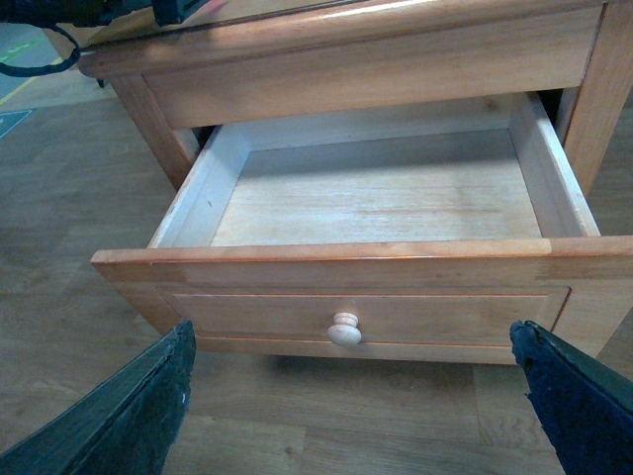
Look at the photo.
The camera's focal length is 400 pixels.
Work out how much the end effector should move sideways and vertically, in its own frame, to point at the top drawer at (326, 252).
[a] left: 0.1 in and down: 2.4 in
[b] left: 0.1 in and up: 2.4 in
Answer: [a]
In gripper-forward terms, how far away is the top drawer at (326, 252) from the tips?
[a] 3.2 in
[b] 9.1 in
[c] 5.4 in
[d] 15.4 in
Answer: [c]
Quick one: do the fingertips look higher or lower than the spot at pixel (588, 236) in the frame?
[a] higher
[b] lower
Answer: [b]
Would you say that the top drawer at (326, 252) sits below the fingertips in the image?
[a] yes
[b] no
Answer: [b]
